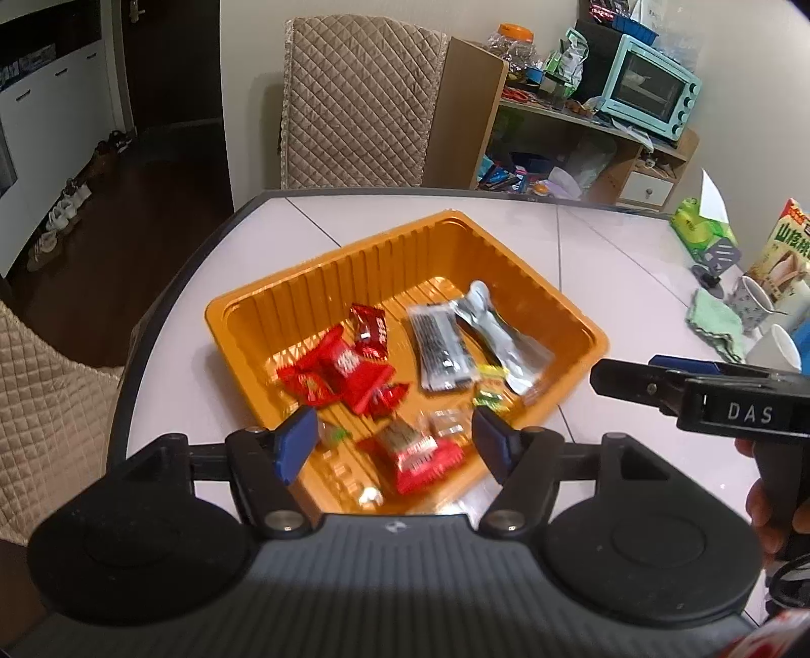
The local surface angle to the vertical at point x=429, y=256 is 16°.
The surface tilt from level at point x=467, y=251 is 76°.
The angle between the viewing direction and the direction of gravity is 39°.
